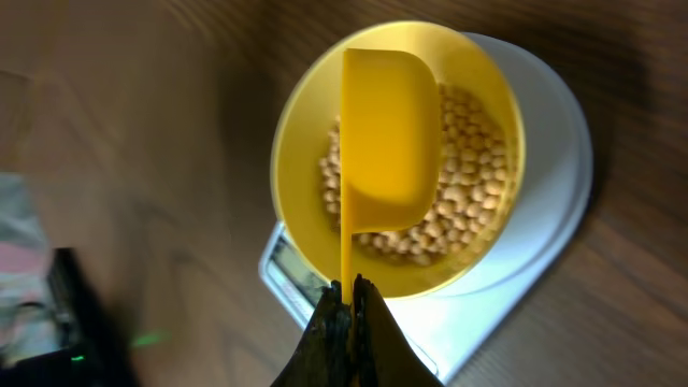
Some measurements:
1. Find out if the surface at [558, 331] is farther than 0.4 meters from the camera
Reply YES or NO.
NO
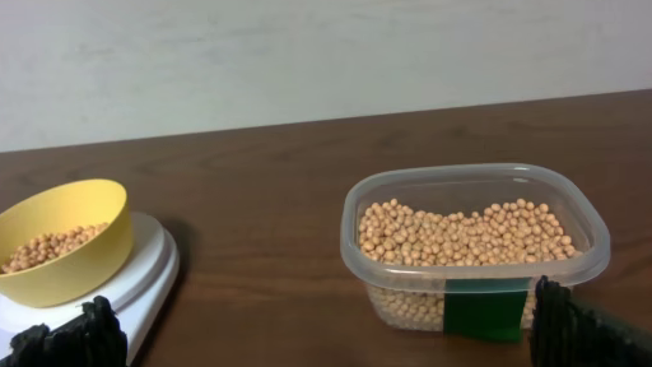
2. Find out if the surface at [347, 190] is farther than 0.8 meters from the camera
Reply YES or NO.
NO
